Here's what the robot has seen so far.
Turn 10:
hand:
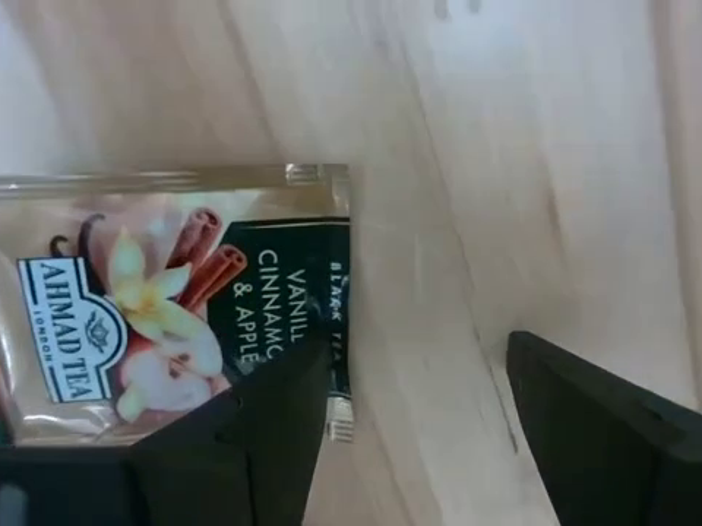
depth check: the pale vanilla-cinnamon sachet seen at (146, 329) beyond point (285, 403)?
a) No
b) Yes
b)
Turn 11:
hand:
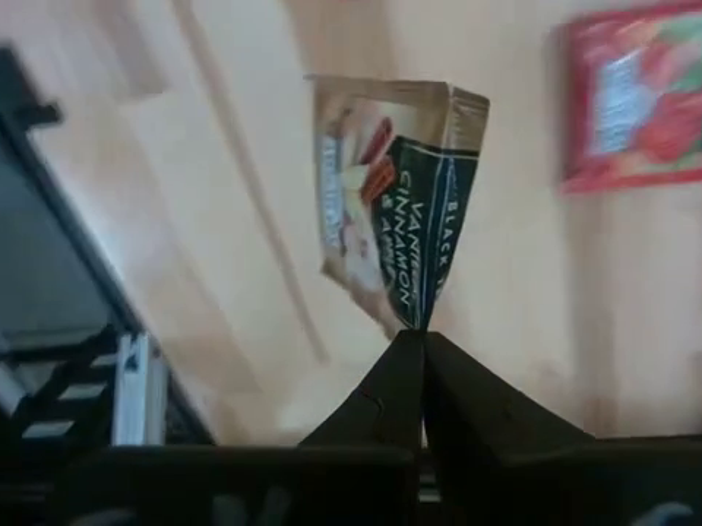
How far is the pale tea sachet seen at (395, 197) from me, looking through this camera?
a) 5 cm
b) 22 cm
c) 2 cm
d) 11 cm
d)
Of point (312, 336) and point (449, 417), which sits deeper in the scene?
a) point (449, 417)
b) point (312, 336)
b)
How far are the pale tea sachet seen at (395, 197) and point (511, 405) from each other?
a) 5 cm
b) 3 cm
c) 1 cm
a)
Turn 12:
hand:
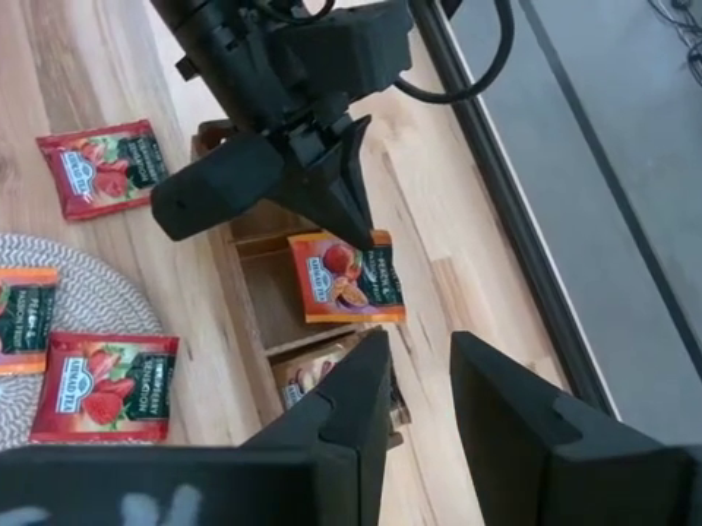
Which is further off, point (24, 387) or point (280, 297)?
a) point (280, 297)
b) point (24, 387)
a)
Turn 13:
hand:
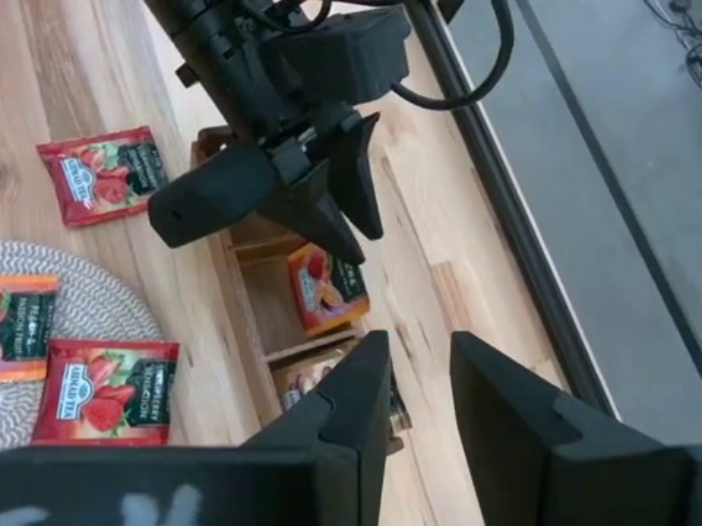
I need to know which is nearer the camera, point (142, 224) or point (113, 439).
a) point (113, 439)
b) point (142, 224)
a)
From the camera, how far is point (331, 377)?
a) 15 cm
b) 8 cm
b)
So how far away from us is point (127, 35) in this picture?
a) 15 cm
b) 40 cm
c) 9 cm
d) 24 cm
b)
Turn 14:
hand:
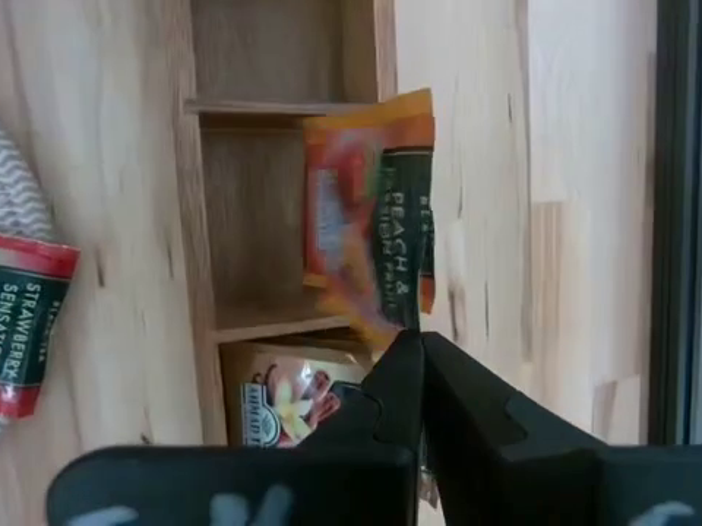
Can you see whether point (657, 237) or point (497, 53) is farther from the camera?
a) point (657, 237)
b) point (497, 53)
a)
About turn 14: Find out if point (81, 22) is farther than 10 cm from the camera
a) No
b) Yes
b)
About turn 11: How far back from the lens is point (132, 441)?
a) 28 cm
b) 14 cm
a)
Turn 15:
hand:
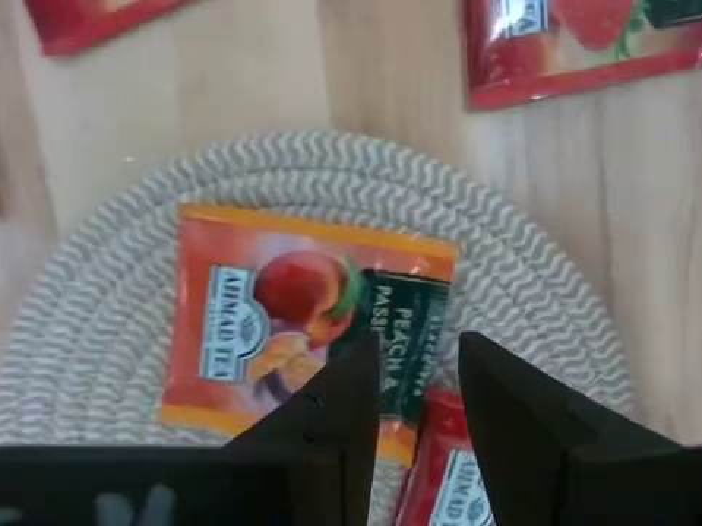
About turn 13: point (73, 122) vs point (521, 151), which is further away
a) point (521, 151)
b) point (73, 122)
a)
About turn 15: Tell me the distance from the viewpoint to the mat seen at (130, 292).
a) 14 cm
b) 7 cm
a)
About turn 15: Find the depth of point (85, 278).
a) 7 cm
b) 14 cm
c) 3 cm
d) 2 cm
b)
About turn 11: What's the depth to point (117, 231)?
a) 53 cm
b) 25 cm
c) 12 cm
b)
